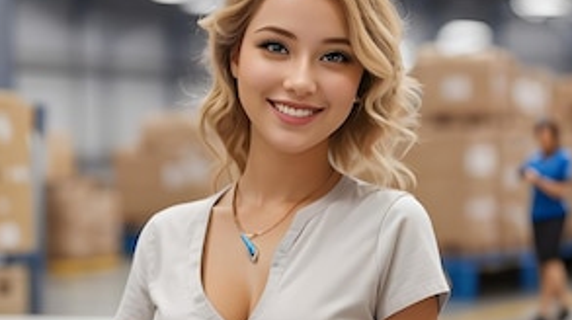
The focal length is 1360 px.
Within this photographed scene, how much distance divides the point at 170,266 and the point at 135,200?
1778 cm

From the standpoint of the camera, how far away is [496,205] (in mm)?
12718

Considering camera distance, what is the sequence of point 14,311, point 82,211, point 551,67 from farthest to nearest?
point 551,67, point 82,211, point 14,311

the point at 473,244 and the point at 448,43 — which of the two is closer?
the point at 473,244

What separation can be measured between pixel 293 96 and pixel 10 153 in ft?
25.8

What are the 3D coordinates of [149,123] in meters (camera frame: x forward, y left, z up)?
(19.99, 1.98, 0.52)

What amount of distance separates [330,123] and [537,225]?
8407 millimetres

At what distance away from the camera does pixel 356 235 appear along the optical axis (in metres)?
2.33

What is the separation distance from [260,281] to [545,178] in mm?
8124

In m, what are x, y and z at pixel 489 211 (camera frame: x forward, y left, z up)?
(12.46, -1.87, -0.48)

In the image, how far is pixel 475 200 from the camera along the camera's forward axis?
1228 cm

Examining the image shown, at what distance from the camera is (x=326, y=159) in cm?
248

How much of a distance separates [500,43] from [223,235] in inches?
1049

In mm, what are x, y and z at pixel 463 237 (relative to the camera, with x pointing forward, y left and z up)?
(12213, -1602, -696)

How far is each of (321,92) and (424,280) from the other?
36 centimetres

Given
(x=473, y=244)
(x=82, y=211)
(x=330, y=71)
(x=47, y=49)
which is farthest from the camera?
(x=47, y=49)

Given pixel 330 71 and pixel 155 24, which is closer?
pixel 330 71

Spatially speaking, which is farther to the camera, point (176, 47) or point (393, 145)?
point (176, 47)

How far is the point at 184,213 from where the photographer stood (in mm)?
2514

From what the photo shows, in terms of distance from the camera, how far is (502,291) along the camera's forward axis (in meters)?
13.0

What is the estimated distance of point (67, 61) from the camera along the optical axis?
84.5ft

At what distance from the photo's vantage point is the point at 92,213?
1730 centimetres

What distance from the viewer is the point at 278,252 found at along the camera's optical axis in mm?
2378
